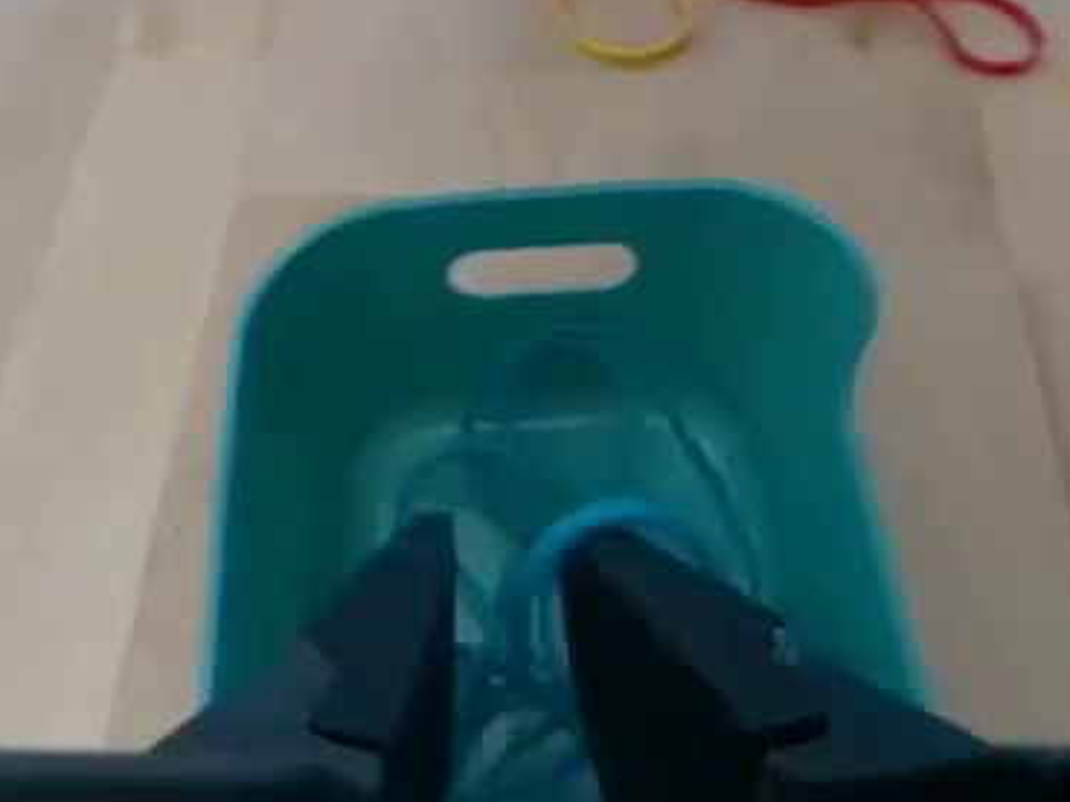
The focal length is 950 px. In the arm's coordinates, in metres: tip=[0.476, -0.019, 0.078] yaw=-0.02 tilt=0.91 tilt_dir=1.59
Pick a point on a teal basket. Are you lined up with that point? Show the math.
Teal basket: at (739, 312)
Where the gripper would land, going straight down: (501, 725)
Gap right in the image ≈ 0.047 m
Gap up in the image ≈ 0.064 m
Image right, in the arm's axes = (cos(yaw), sin(yaw)) = (cos(-0.02), sin(-0.02)) = (1.000, -0.020)
Image up, in the arm's axes = (-sin(yaw), cos(yaw)) = (0.020, 1.000)
Move = gap right * image right + gap up * image up = 0.047 * (1.000, -0.020) + 0.064 * (0.020, 1.000) = (0.048, 0.063) m
Goal = tip + move = (0.476, -0.019) + (0.048, 0.063) = (0.524, 0.044) m
Distance to move = sqrt(0.048^2 + 0.063^2) = 0.079 m
Lined up (within 0.02 m)? 0.079 >= 0.02, so no
